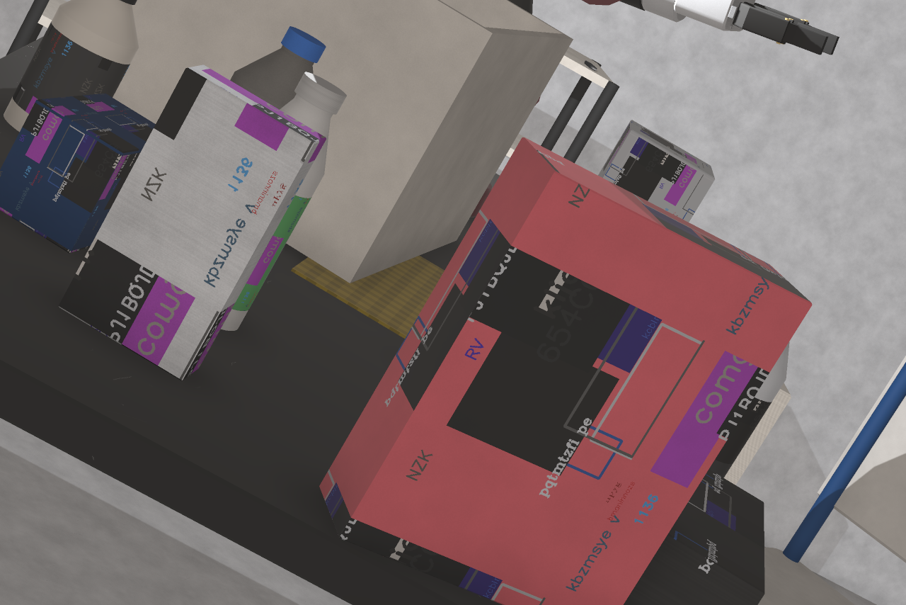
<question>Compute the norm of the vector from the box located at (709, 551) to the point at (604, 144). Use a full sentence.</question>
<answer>Going straight from the box located at (709, 551) to the point at (604, 144) covers 355cm.</answer>
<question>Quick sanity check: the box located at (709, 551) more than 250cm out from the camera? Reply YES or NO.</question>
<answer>NO</answer>
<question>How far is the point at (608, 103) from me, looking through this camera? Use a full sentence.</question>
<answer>Measured from the camera, the point at (608, 103) is 333cm away.</answer>
